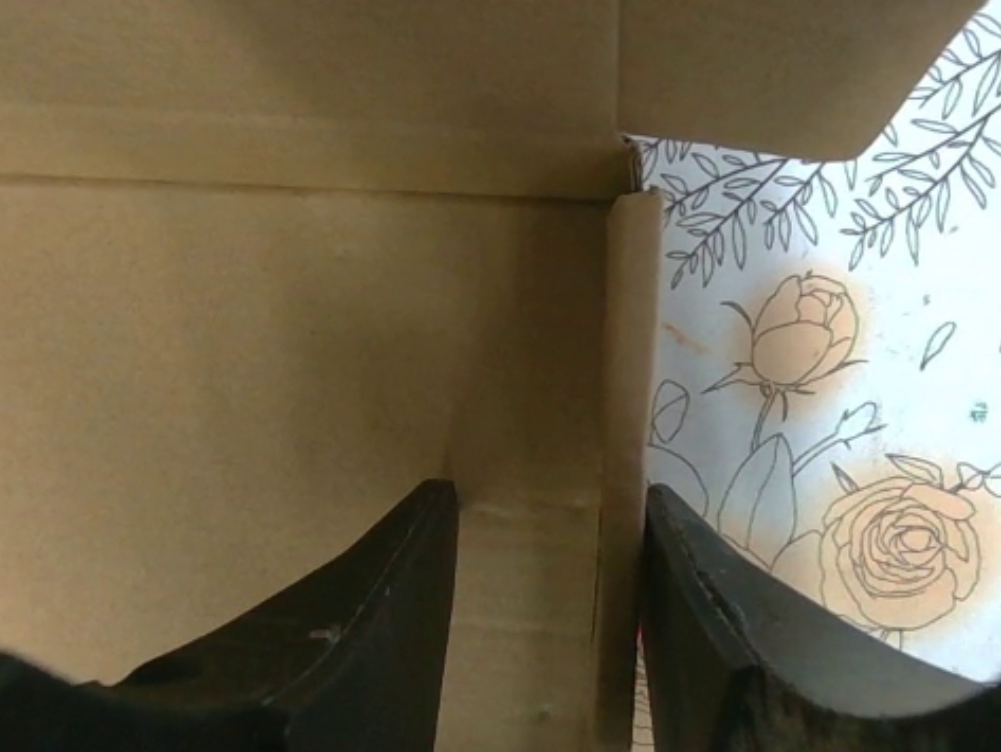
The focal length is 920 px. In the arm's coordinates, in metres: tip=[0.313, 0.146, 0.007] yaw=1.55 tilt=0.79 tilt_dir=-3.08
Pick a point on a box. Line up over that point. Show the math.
Box: pixel (144, 261)
Where the gripper would land: (545, 503)
Offset right in the picture ≈ -0.067 m
Offset up in the picture ≈ 0.041 m
Picture right, in the arm's axes = (cos(yaw), sin(yaw)) = (cos(1.55), sin(1.55)) = (0.021, 1.000)
Picture up, in the arm's axes = (-sin(yaw), cos(yaw)) = (-1.000, 0.021)
Move = offset right · picture right + offset up · picture up = -0.067 · (0.021, 1.000) + 0.041 · (-1.000, 0.021) = (-0.042, -0.066) m
Goal = tip + move = (0.313, 0.146) + (-0.042, -0.066) = (0.271, 0.080) m
Distance to move = √((-0.042)² + (-0.066)²) = 0.078 m
Already lined up (within 0.02 m)? 0.078 ≥ 0.02, so no
